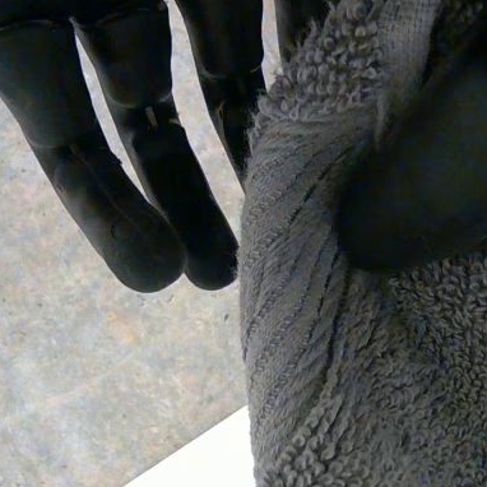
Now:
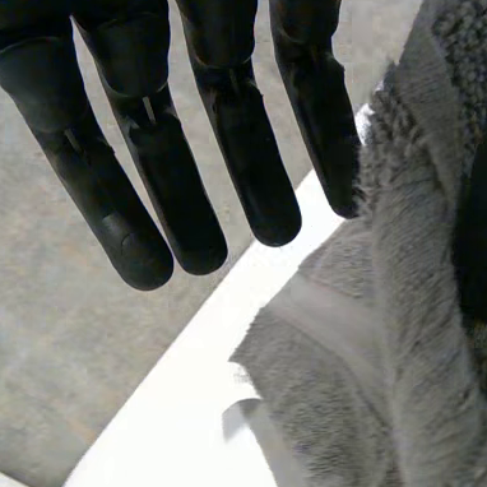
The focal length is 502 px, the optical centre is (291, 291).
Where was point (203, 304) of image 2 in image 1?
[229, 414]
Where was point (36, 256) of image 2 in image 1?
[82, 314]
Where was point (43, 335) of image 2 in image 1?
[58, 395]
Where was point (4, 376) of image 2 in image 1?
[2, 424]
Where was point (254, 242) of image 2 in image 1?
hidden
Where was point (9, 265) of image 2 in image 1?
[53, 315]
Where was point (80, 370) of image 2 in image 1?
[80, 443]
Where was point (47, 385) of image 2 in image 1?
[41, 448]
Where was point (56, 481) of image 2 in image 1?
out of view
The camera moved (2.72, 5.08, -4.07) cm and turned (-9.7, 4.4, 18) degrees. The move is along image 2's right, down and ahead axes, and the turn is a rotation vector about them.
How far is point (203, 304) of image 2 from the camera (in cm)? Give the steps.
Match in image 1: (229, 414)
Lens distortion: small
With the camera's turn undone = (229, 414) rotated by (9.7, -4.4, -18) degrees = (220, 347)
Disparity in y = 347 - 304 = 43 px
Pixels from centre = 347 - 291 = 56 px
Depth = (focal length * move down - pixels from centre * move ahead) / disparity = (502 * 5.08 - 56 * (-4.07)) / 43 = (2550.16 - (-227.92)) / 43 = 2778.08 / 43 = 64.6 cm
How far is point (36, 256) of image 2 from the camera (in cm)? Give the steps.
Match in image 1: (82, 314)
Lens distortion: small
With the camera's turn undone = (82, 314) rotated by (9.7, -4.4, -18) degrees = (42, 301)
Disparity in y = 301 - 256 = 45 px
Pixels from centre = 301 - 291 = 10 px
Depth = (focal length * move down - pixels from centre * move ahead) / disparity = (502 * 5.08 - 10 * (-4.07)) / 45 = (2550.16 - (-40.7)) / 45 = 2590.86 / 45 = 57.6 cm
